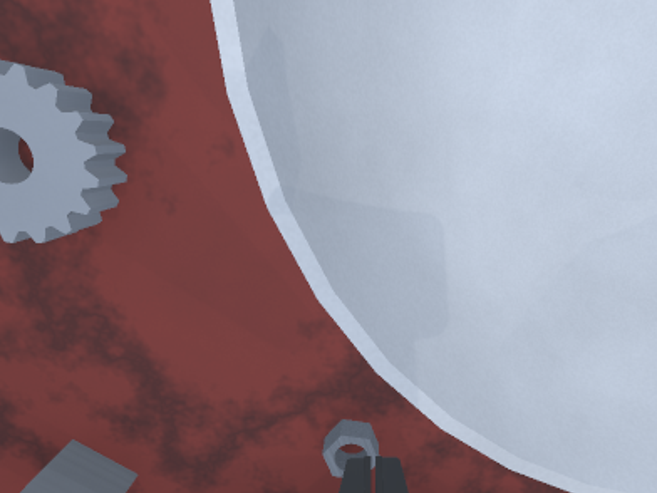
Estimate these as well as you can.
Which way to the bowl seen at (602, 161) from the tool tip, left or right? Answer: That's right.
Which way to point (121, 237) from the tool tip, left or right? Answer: That's left.
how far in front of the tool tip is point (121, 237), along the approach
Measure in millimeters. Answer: 31 mm.
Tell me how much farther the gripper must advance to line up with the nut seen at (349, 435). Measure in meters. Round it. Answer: Roughly 0.02 m.
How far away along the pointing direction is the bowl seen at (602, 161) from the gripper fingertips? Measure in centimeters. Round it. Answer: 3 cm.
